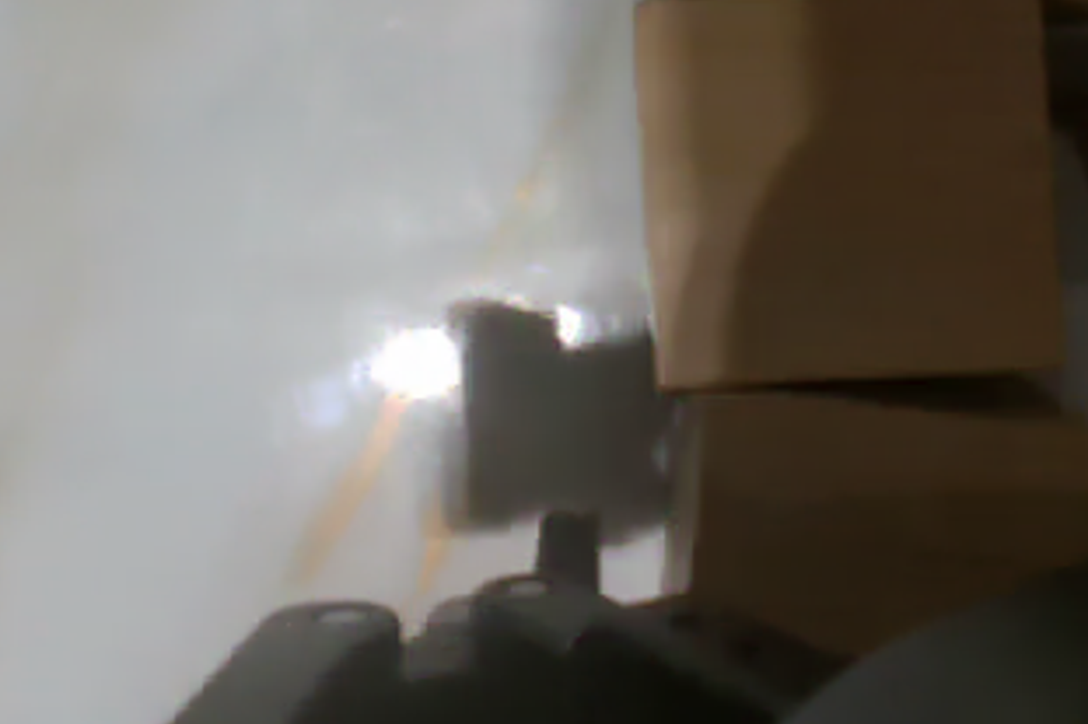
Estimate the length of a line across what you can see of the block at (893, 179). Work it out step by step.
Actual span ≈ 5.2 cm
Edge pixels: (644, 197), (1052, 169)
Span in pixels = √((1052 - 644)² + (197 - 169)²) = 409 px
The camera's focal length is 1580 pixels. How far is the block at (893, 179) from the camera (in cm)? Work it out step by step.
Distance from the camera = focal length × actual span / span in pixels = 1580 × 5.2 / 409 = 20.1 cm
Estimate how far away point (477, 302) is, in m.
0.259
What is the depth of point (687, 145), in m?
0.203
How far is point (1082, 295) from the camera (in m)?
0.258
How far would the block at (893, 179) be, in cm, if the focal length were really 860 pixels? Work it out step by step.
Distance from the camera = focal length × actual span / span in pixels = 860 × 5.2 / 409 = 10.9 cm
